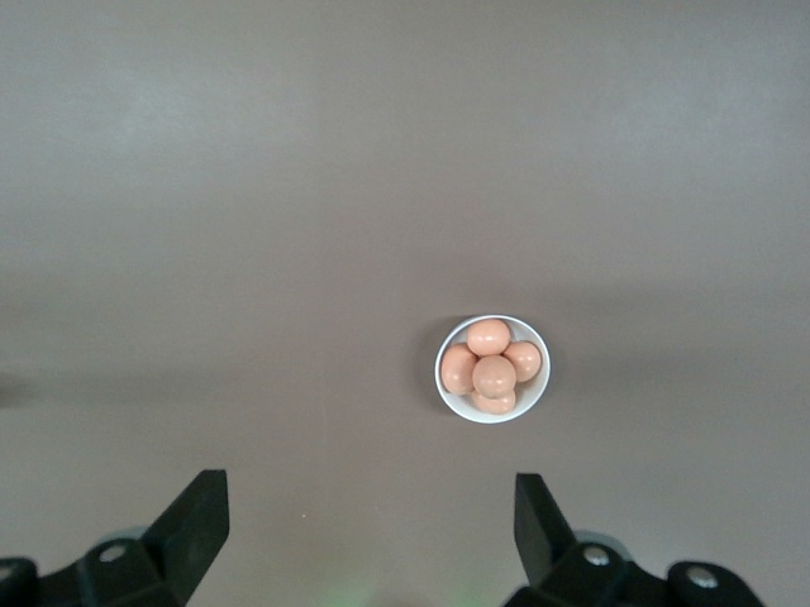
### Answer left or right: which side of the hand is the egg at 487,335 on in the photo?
right

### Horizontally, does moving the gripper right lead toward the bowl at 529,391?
yep

